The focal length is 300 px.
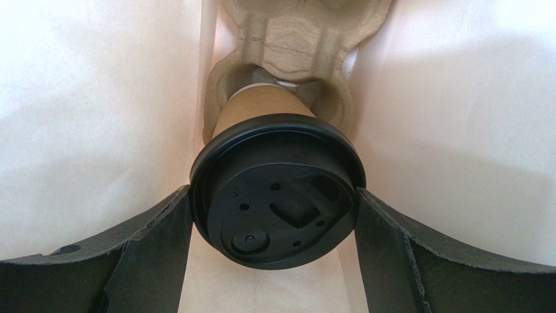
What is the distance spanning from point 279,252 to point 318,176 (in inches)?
1.84

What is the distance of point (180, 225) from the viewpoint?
121 mm

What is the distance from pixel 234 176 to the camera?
0.117 m

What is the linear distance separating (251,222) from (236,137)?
1.54 inches

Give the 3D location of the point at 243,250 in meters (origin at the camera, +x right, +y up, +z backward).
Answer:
(-0.017, -0.045, -0.142)

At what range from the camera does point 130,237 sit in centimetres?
8.4

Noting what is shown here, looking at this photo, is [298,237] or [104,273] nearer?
[104,273]

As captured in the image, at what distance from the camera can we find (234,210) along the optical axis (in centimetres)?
12.7

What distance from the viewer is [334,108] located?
25.0cm

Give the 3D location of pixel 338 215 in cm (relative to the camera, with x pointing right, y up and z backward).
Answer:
(2.8, -2.7, -13.7)

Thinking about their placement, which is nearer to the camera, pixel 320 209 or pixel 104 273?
pixel 104 273

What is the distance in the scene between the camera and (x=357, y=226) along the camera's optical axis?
14.3cm

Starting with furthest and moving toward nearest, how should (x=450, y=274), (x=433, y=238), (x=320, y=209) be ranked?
(x=320, y=209)
(x=433, y=238)
(x=450, y=274)

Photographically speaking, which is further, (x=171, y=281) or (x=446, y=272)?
(x=171, y=281)

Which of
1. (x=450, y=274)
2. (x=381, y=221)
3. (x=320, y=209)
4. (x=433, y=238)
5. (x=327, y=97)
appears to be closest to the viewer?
(x=450, y=274)

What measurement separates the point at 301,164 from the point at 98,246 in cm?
7.2

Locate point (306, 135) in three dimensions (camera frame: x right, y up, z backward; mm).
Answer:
(13, 9, -129)

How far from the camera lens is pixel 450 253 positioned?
7.3 cm

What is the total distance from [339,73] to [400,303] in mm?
183

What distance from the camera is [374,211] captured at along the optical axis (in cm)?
11.8

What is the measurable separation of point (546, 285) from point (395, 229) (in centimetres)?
5.2

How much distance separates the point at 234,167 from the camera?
120 mm

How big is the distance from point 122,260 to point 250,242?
0.230 ft
